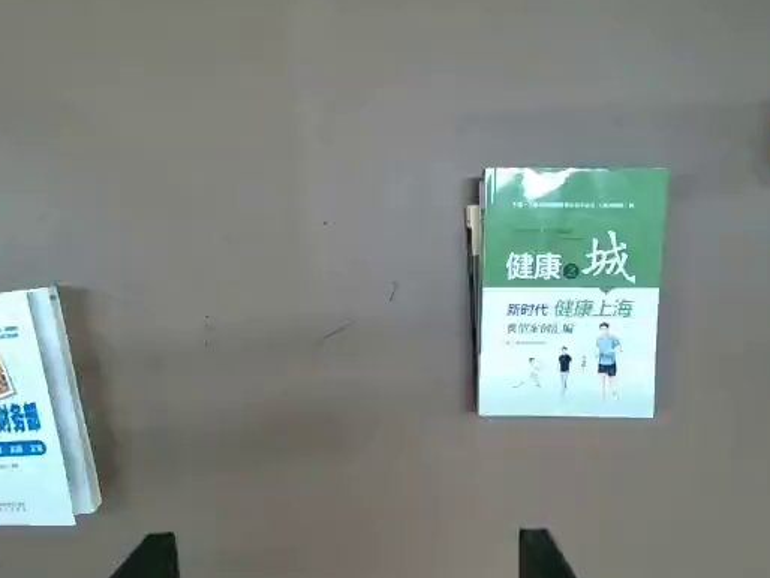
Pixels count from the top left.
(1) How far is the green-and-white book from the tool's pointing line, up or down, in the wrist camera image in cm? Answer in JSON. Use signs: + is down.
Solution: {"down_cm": -4.7}
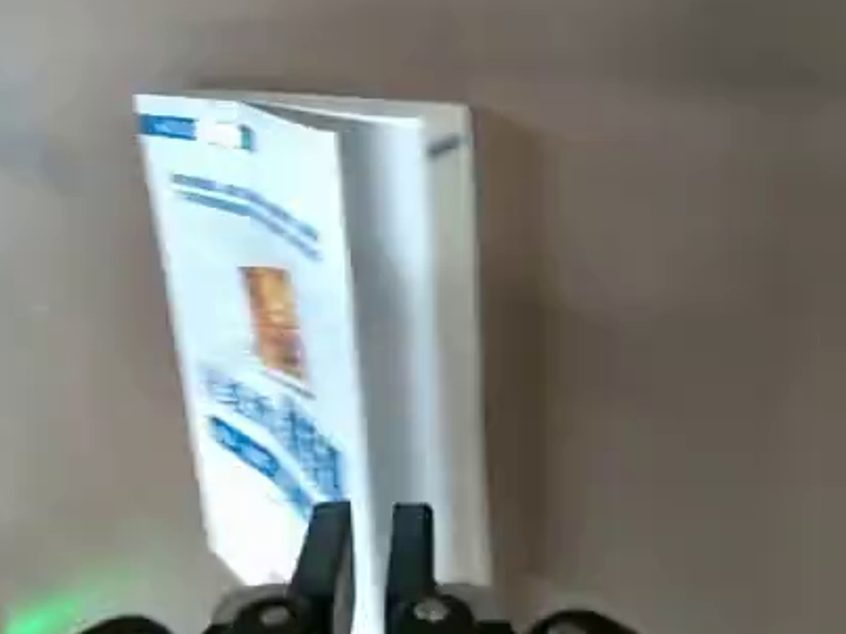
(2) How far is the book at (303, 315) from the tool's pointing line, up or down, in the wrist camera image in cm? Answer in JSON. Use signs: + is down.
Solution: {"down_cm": -1.8}
